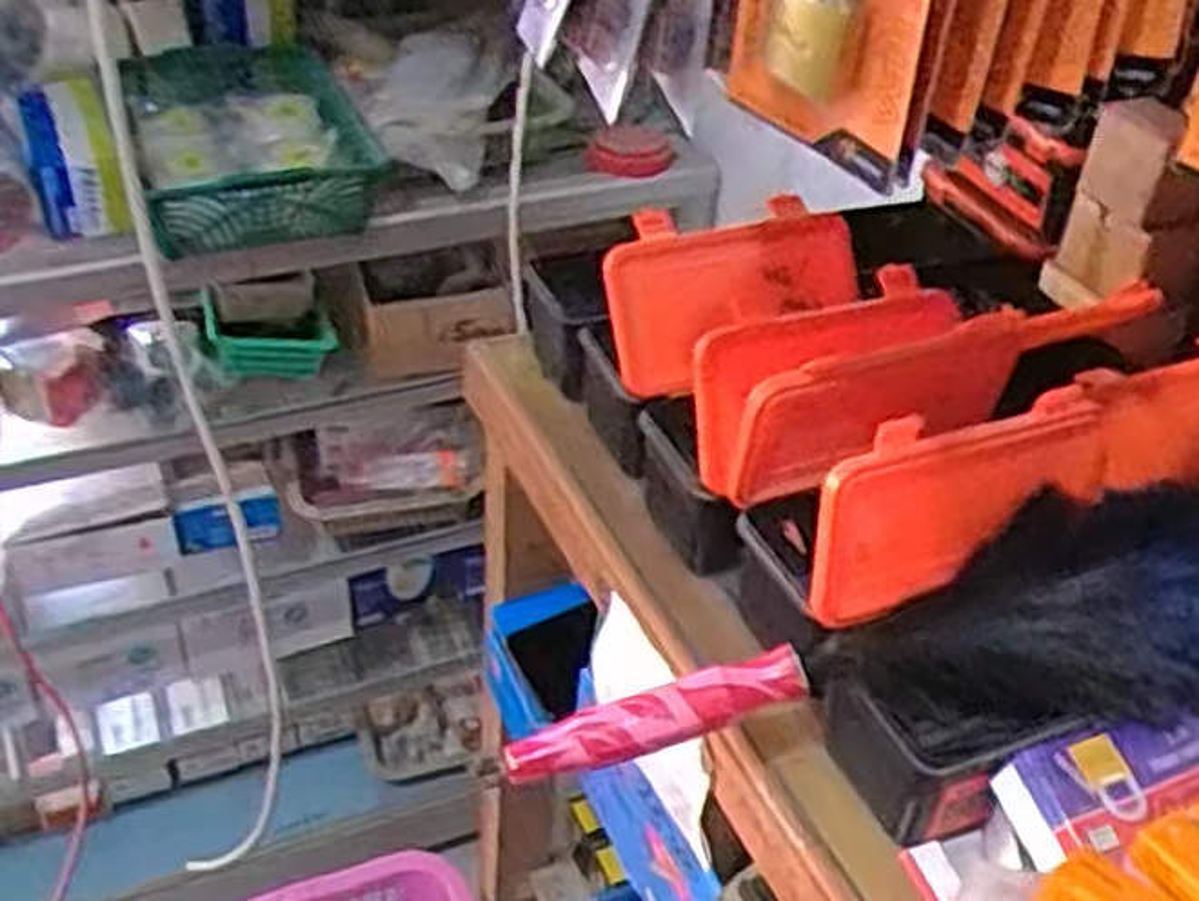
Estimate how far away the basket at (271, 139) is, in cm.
122.6
